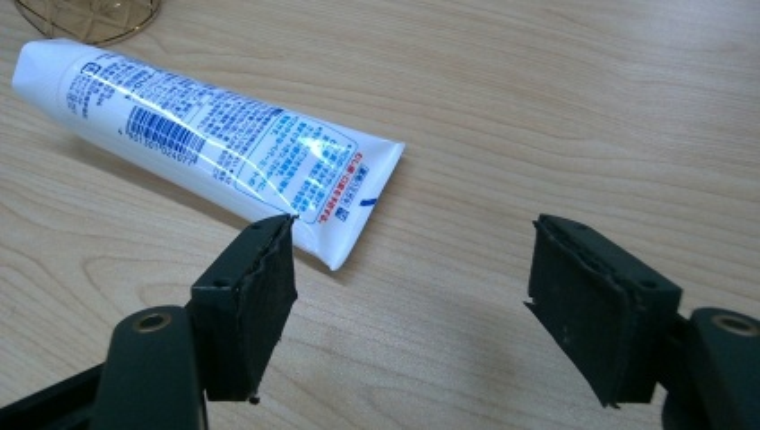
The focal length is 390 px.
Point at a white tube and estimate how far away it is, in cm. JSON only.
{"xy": [267, 160], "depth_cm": 14.1}
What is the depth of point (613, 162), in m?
0.164
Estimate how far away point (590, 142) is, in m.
0.170
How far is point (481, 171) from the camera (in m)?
0.164
